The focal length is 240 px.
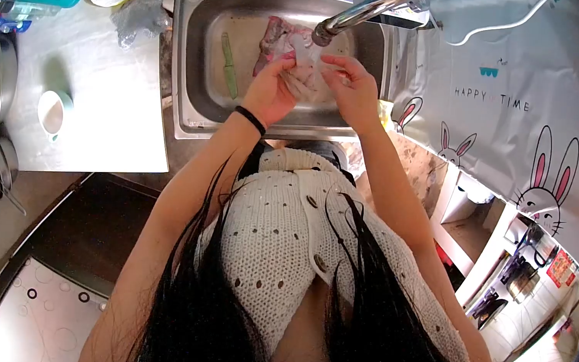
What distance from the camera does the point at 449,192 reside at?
161.7 centimetres

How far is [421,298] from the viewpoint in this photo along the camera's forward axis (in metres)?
0.18

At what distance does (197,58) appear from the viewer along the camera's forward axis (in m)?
0.55

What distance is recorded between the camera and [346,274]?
193mm

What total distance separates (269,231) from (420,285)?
0.16 metres

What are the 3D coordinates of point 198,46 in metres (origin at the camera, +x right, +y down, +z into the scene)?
(-0.246, -0.372, 0.541)

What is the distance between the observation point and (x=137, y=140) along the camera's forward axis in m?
0.43

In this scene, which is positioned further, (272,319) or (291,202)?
(291,202)

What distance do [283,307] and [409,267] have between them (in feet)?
0.40

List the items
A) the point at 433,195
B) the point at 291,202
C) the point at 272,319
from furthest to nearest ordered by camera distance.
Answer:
the point at 433,195, the point at 291,202, the point at 272,319

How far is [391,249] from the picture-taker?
201 millimetres

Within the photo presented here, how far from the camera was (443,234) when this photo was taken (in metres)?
1.66

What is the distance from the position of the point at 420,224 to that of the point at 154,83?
53.8 cm

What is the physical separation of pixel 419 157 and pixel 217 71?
1.57 m

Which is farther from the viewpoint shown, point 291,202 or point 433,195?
point 433,195

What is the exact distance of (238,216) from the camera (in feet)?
0.71

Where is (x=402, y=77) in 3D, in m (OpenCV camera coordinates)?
(0.316, -0.275, 0.551)

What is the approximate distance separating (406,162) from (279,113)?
1461 millimetres

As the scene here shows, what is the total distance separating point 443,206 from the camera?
170.5 cm

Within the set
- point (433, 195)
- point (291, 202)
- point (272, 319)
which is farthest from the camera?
point (433, 195)

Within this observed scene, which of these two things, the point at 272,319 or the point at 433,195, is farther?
the point at 433,195

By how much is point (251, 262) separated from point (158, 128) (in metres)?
0.40

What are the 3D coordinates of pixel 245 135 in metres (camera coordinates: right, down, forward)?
(-0.058, -0.061, 0.308)
